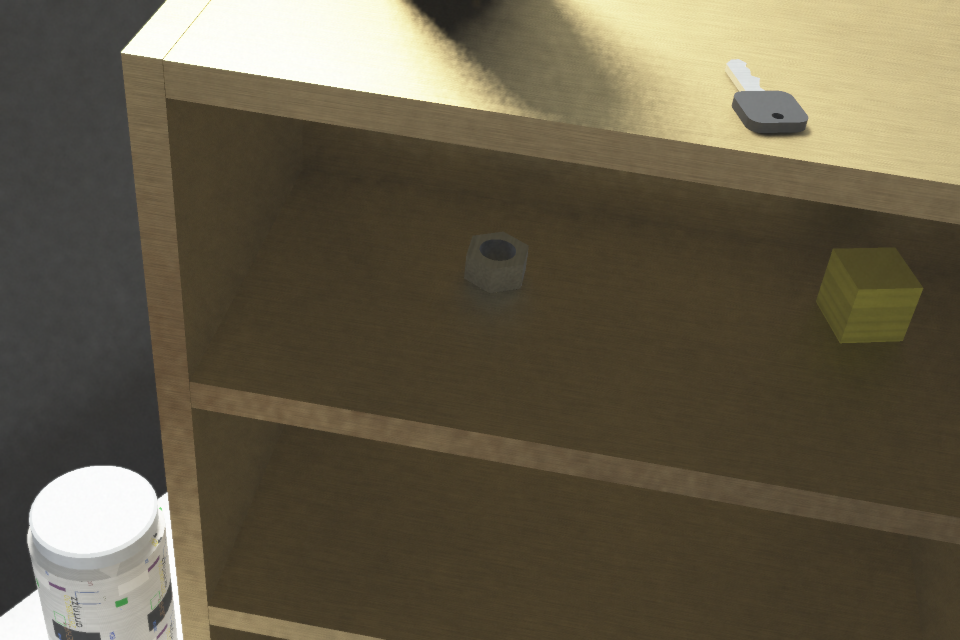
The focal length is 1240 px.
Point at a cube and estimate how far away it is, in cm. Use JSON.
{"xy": [868, 295], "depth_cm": 52.4}
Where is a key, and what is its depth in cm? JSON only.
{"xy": [763, 104], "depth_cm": 40.2}
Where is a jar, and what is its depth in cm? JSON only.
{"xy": [102, 557], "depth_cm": 76.6}
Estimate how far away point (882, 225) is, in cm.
57.8
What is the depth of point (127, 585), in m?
0.79
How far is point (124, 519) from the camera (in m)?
0.79
